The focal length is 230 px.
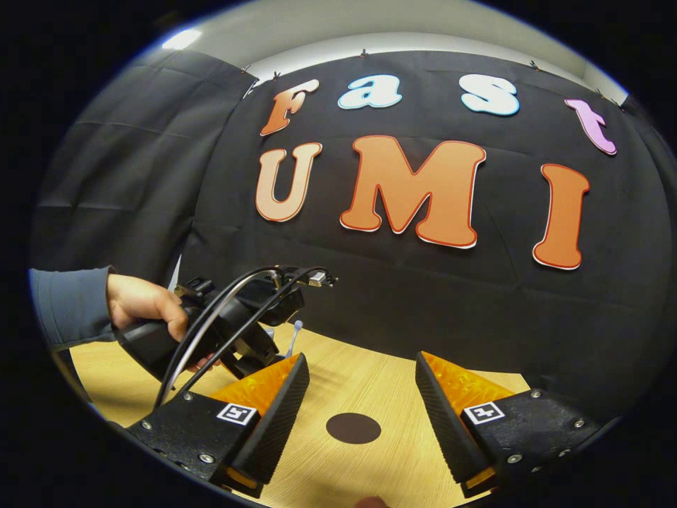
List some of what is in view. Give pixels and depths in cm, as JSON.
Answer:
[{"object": "coaster", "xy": [353, 427], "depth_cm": 24.5}]

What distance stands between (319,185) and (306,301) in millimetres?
380

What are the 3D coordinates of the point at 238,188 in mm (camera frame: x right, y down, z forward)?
(-396, -290, 784)

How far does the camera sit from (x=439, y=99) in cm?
42.6

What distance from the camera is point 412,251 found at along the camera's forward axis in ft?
1.608

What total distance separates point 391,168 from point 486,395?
1.738 feet

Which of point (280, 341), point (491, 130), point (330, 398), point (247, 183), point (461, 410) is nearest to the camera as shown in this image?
point (461, 410)

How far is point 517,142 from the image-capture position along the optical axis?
0.336m

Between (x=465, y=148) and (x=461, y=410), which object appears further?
(x=465, y=148)

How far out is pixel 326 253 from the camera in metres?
0.605

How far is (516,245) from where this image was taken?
1.204 ft

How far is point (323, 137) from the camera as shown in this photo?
1.956ft

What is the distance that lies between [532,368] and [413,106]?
0.857 m

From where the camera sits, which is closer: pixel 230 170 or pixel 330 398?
pixel 330 398

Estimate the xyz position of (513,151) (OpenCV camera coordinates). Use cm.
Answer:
(38.7, -27.3, 34.5)

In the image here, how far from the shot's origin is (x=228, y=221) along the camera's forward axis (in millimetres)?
807

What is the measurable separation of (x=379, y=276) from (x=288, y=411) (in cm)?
46.6

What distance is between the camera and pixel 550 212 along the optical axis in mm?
314
